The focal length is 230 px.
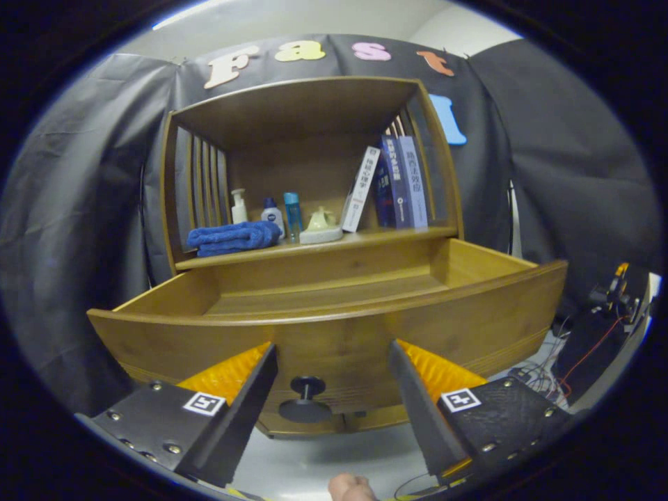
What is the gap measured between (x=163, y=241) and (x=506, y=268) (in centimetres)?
93.2

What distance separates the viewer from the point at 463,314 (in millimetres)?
147

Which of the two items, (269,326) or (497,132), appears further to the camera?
(497,132)

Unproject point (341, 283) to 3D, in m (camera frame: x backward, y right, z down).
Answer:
(-0.504, 0.016, 0.084)

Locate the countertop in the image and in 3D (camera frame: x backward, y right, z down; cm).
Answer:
(371,239), at (-37.6, 6.3, -2.1)

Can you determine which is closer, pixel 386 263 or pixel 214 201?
pixel 386 263

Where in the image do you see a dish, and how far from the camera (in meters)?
(321, 229), 0.400 meters

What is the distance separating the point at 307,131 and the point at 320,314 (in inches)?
26.64

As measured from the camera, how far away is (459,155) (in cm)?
77.9

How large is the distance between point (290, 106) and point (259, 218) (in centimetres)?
41.5

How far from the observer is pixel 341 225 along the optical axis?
61.4 centimetres

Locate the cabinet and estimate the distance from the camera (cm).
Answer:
(309, 174), 70.0 cm

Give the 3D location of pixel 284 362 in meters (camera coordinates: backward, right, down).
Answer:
(-0.148, -0.037, 0.096)

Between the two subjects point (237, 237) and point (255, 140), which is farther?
point (255, 140)

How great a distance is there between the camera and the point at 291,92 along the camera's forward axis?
374mm

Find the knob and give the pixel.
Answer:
(307,398)

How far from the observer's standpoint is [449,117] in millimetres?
732

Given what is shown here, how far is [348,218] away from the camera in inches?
21.85

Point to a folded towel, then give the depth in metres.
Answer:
[232,238], 0.412 metres

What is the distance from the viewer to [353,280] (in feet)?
1.655

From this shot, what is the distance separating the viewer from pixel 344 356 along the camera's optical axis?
148mm

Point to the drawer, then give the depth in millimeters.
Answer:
(330, 328), 143 millimeters

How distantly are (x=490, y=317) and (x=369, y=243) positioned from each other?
0.806 feet
